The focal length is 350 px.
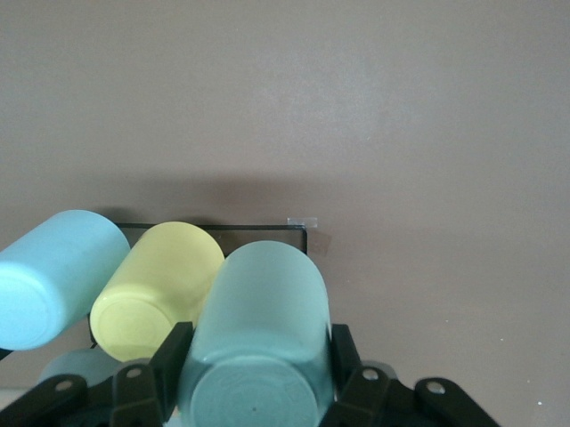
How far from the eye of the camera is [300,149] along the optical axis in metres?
0.34

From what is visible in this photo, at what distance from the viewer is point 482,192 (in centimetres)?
35.0

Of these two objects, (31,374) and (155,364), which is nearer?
(155,364)

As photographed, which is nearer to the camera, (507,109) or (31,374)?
(507,109)

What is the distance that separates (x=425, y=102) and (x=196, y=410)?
31.9 cm

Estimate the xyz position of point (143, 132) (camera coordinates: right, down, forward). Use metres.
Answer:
(-0.139, -0.080, 0.332)

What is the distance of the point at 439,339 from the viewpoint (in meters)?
0.39

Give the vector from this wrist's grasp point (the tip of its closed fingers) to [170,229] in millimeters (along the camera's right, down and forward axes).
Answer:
(-77, -49, 94)

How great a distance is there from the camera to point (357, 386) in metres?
0.11

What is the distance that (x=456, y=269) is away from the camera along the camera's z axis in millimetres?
367

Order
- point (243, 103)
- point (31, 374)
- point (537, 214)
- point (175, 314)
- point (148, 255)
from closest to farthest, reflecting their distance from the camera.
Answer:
point (175, 314) → point (148, 255) → point (243, 103) → point (537, 214) → point (31, 374)

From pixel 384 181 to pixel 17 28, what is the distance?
36.9 centimetres

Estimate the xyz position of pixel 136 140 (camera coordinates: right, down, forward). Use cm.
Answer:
(-14.6, -7.3, 33.3)

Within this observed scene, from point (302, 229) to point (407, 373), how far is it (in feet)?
0.70

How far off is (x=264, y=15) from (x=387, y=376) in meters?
0.31

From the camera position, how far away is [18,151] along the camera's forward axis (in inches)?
13.14

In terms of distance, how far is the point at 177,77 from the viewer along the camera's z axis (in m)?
0.32

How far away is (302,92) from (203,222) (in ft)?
0.53

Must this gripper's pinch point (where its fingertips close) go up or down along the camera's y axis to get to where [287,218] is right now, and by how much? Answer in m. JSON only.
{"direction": "up", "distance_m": 0.056}

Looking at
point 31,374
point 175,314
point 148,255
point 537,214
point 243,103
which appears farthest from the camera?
point 31,374

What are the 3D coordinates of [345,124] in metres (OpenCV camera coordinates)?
(0.056, -0.088, 0.333)

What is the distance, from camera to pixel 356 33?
31.6 cm

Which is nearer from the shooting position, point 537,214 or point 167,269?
point 167,269

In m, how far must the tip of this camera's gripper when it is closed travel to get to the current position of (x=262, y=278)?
0.03

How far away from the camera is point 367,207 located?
0.35m

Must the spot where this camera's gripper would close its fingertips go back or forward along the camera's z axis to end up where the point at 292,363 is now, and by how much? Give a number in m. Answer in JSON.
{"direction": "back", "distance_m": 0.040}

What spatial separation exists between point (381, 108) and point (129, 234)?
11.05 inches
